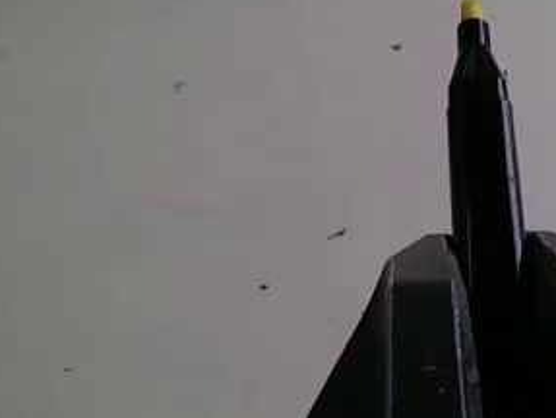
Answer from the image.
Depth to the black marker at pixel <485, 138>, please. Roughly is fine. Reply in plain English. The distance between the lens and the black marker at pixel <485, 138> is 99 mm.
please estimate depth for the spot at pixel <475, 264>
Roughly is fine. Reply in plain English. The z-distance from the camera to the spot at pixel <475, 264> is 88 mm.
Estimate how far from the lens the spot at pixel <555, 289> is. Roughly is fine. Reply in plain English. From the lens, the spot at pixel <555, 289> is about 75 mm away.
